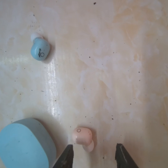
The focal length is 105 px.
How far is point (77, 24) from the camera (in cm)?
11.8
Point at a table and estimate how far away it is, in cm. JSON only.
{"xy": [121, 65], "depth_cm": 11.6}
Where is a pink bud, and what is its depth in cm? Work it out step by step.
Pixel: (82, 136)
Endpoints: (73, 131), (94, 144)
Size in pixels = √((94 - 73)² + (144 - 131)²) = 25 px
Real size ≈ 2.7 cm
Distance = focal length × real size / size in pixels = 105 × 2.7 / 25 = 11.3 cm
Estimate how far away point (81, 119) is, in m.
0.119
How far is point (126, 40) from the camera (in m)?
0.116
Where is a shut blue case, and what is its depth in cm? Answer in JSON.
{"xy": [25, 151], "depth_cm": 9.6}
